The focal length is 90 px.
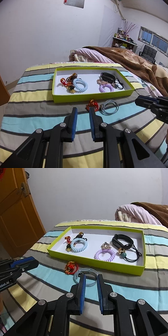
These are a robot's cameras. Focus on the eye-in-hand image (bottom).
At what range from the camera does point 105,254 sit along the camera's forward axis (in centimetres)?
24.1

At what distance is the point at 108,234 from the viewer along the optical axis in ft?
1.013

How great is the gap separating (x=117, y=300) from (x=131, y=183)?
1.489m

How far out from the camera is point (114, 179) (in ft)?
2.978

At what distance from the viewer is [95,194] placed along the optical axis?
106.5 cm

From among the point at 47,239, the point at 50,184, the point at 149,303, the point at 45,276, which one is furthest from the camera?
the point at 50,184

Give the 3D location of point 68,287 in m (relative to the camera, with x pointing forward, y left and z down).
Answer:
(0.196, 0.037, 0.080)

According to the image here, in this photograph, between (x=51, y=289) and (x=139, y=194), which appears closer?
(x=51, y=289)

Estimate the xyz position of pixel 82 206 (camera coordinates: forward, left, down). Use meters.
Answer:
(1.184, 0.029, -0.635)

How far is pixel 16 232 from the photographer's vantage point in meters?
1.036

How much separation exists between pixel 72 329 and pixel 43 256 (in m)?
0.253

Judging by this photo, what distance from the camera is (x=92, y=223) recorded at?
0.412 m

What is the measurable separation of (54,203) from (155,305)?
1410 millimetres

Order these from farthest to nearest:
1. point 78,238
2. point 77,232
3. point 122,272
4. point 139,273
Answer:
point 77,232 > point 78,238 > point 122,272 > point 139,273

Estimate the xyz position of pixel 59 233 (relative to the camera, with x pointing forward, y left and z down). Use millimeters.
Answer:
(415, 115, -87)

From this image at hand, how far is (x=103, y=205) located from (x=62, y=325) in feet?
4.466

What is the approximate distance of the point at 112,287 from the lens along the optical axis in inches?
6.70

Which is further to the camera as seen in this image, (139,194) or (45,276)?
(139,194)

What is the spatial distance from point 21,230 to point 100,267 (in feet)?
4.083

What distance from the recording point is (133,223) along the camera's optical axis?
0.341 metres

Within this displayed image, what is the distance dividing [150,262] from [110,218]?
1.264m

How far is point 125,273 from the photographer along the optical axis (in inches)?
7.29

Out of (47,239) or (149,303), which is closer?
(149,303)
